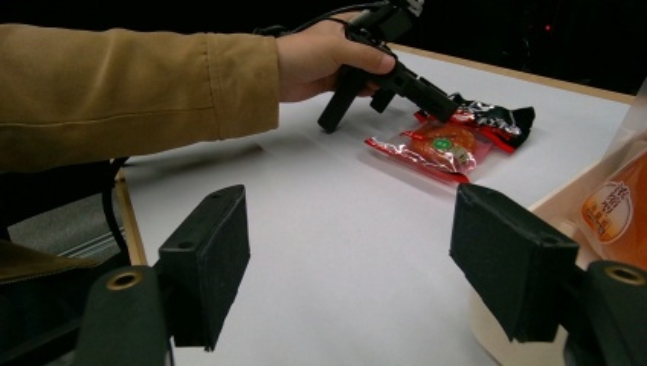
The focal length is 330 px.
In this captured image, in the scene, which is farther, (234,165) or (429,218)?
(234,165)

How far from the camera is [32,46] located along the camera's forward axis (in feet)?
0.90

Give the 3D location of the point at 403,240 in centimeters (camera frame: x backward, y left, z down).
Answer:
(-25.3, -6.2, 4.4)

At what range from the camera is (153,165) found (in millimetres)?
395

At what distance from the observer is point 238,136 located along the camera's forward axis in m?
0.35

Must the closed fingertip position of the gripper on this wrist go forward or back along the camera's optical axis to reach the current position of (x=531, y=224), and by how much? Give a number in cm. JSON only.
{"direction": "back", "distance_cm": 3.8}

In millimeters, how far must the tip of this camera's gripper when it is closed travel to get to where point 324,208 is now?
183

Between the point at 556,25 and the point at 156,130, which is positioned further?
the point at 556,25

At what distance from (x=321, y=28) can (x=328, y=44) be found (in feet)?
0.10

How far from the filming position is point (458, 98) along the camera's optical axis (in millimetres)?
378

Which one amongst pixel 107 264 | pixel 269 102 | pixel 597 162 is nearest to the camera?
pixel 597 162

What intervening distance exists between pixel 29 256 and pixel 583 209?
547 mm

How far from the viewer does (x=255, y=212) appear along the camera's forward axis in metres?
0.30

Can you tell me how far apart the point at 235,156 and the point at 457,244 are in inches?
12.68

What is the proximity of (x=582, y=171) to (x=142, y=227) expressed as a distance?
34.9cm

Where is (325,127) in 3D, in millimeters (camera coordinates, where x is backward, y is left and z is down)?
(-392, -3, -66)

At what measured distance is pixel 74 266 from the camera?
40.9 cm

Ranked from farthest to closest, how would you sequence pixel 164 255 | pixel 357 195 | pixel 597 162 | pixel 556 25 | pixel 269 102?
1. pixel 556 25
2. pixel 269 102
3. pixel 357 195
4. pixel 597 162
5. pixel 164 255

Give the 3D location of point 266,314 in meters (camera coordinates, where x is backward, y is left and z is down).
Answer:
(-0.217, 0.037, 0.087)

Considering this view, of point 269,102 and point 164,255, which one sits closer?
point 164,255

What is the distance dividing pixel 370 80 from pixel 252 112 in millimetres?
128

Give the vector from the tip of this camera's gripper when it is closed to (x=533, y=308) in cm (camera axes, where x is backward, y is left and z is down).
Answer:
(4.2, -3.6, 2.0)

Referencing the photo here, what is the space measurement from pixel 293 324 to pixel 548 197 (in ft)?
0.57

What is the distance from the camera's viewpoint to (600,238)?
0.602 feet

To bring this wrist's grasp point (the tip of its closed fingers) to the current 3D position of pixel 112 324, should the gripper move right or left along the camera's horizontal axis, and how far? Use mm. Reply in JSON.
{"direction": "left", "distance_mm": 42}

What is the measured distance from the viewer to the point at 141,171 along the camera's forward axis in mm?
387

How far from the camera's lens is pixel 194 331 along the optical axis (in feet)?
0.23
